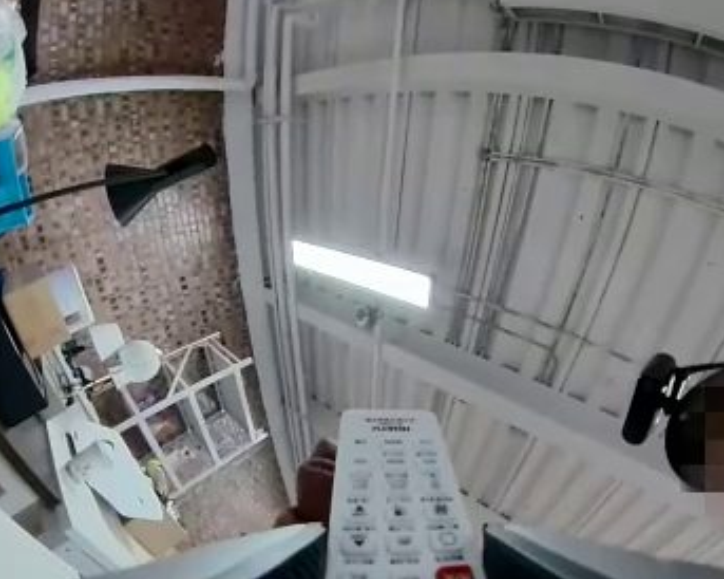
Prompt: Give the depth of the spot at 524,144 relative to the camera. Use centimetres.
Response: 176.8 centimetres

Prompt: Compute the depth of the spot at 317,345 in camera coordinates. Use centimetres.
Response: 361.0 centimetres

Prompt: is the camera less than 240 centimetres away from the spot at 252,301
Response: No

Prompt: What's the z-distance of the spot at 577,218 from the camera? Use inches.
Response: 65.5 inches

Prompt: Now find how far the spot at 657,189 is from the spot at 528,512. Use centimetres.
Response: 277.7 centimetres

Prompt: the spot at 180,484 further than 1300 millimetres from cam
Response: Yes

